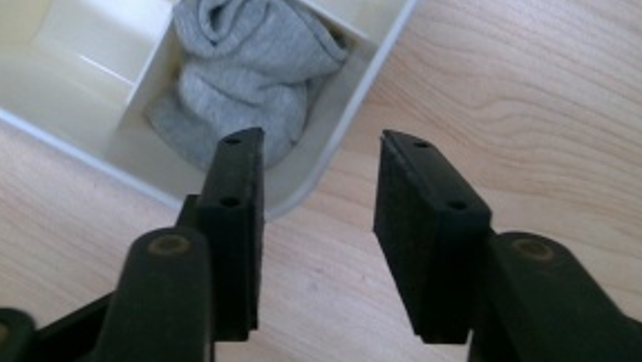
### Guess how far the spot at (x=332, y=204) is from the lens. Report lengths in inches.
Around 8.4 in

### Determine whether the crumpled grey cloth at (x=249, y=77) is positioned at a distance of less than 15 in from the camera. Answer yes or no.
Yes

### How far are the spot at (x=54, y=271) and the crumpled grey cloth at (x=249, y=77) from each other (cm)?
Around 13.4 cm

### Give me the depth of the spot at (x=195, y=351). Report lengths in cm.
Around 5.1 cm

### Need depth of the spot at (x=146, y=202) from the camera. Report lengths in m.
Around 0.207 m

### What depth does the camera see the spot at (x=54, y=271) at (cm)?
Around 21.3 cm

